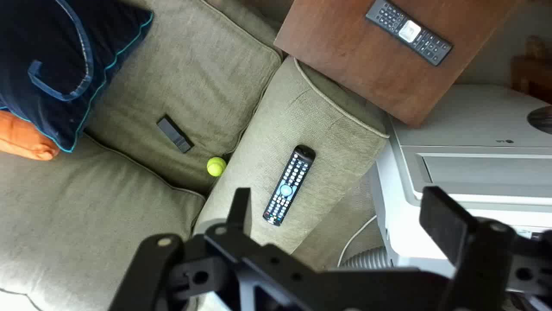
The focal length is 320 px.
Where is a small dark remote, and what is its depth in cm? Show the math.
Pixel: (175, 134)
Edge pixels: (161, 119), (189, 149)
Size in pixels = sqrt((189 - 161)^2 + (149 - 119)^2) = 41 px
True size ≈ 12.5 cm
Depth = focal length * true size / size in pixels = 320 * 12.5 / 41 = 97.6 cm
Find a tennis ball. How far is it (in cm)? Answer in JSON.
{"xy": [216, 166], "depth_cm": 99.9}
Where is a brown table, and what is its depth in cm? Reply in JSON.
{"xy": [345, 42], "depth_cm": 69.4}
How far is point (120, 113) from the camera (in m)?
1.00
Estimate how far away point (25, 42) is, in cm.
71.7
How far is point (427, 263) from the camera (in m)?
0.62
